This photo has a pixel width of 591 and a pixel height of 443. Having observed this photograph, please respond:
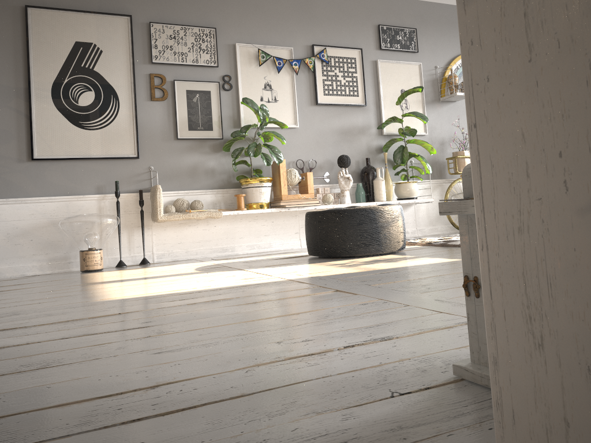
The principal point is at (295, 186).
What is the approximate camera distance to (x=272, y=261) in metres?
3.62

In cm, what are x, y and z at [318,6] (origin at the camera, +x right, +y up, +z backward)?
(23, 183, -517)

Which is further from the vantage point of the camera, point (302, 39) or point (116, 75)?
point (302, 39)

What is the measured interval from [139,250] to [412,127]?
3084 millimetres

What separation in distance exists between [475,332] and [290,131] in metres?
4.11

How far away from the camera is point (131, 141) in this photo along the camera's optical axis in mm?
4290

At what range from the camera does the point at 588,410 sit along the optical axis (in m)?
0.46

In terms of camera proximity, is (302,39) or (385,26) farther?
(385,26)

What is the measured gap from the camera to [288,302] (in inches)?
74.6

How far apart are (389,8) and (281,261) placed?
332 cm

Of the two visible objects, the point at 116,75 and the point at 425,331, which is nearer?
the point at 425,331

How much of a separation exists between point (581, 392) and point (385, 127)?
16.5ft

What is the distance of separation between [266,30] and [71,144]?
2085 millimetres

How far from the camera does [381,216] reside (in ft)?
11.3

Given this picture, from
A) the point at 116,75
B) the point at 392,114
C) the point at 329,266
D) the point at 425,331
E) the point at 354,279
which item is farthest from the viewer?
the point at 392,114

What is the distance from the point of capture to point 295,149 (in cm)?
494

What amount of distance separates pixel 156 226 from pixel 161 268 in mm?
731

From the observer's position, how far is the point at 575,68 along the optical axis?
1.49ft

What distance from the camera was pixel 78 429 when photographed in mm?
817

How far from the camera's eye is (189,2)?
4622 mm

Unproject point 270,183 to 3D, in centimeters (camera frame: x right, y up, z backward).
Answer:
(-22, 3, -449)

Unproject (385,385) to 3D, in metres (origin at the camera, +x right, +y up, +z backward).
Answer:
(0.16, -0.36, -0.92)

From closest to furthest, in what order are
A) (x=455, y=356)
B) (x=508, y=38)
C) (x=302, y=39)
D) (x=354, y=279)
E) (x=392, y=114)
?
1. (x=508, y=38)
2. (x=455, y=356)
3. (x=354, y=279)
4. (x=302, y=39)
5. (x=392, y=114)
